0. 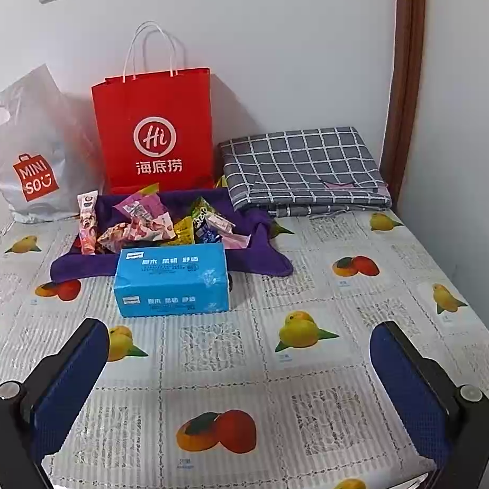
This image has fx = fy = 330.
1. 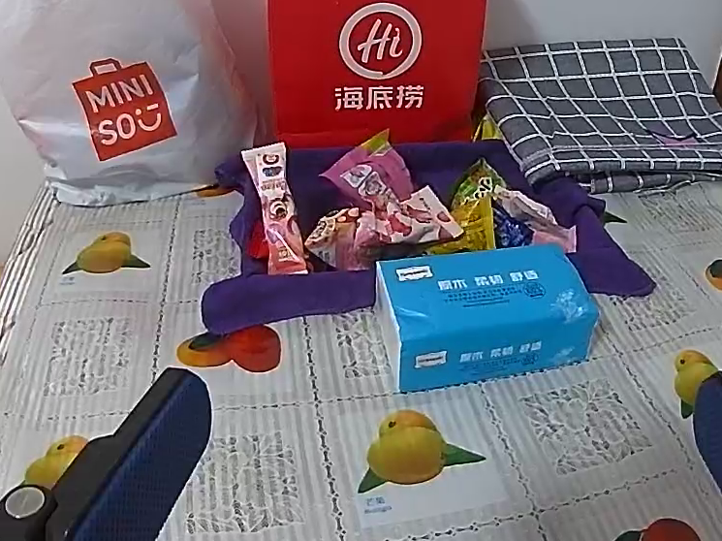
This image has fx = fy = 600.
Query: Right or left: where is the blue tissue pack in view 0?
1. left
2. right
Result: 1
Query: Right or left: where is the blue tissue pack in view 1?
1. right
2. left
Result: 1
